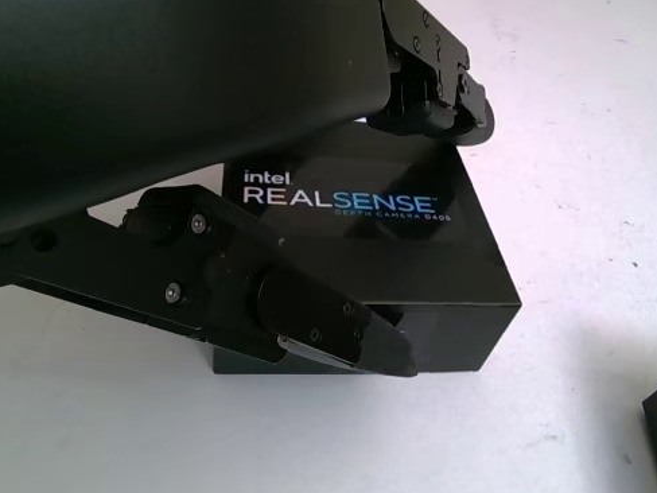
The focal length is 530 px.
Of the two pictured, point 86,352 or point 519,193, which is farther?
point 519,193

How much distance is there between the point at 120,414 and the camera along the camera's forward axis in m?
0.156

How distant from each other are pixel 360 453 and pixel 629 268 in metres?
0.141

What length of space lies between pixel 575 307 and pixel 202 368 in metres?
0.140

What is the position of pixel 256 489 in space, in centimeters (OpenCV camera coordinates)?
(-2.0, 6.7, 15.0)

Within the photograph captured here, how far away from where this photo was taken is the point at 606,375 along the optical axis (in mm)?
186

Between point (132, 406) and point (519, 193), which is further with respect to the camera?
point (519, 193)

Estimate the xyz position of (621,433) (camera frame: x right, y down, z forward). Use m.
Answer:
(0.097, 0.062, 0.174)

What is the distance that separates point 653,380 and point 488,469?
0.246 ft

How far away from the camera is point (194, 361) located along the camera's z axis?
0.169 m

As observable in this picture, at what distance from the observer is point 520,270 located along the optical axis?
21.0 centimetres

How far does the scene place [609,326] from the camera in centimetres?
19.9

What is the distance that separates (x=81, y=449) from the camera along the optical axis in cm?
14.9

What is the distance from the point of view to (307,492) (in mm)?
151

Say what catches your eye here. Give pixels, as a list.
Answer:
- lid [370, 252]

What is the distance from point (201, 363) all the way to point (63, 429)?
0.041 meters

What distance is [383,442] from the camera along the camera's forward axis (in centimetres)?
16.2
